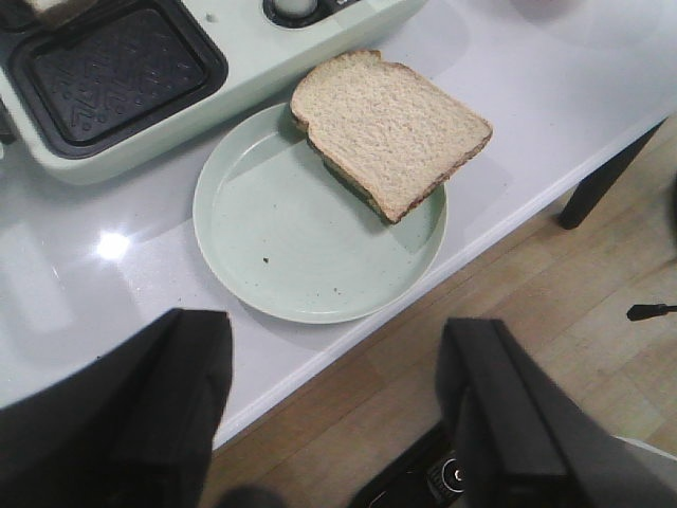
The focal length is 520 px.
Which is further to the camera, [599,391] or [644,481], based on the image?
[599,391]

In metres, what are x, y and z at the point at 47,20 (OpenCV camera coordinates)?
(-0.216, -0.155, 0.386)

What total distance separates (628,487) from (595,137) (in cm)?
41.2

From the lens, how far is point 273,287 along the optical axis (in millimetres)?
367

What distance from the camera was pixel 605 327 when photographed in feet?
3.741

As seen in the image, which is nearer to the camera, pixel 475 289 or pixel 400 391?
pixel 400 391

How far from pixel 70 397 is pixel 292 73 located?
0.359m

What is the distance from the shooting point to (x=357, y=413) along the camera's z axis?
106.8 cm

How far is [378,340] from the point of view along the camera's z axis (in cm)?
113.2

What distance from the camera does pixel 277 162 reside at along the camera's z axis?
412mm

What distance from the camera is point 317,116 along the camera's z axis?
15.62 inches

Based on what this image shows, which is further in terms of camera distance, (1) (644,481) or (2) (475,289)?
(2) (475,289)

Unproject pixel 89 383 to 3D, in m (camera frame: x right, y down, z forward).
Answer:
(-0.038, 0.023, 0.080)

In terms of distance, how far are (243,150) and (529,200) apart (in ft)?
0.743

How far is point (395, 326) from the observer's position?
3.757ft

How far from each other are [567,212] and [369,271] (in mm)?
953

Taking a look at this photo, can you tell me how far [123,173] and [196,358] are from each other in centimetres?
35.4

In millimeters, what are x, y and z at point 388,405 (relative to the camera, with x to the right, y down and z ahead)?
(102, 362, 1074)

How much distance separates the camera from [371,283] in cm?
37.0

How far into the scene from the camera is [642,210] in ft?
4.116

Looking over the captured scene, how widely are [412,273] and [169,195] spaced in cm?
19.6

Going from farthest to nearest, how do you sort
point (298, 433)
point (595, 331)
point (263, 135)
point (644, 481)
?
1. point (595, 331)
2. point (298, 433)
3. point (263, 135)
4. point (644, 481)

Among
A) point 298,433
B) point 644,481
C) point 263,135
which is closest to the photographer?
point 644,481
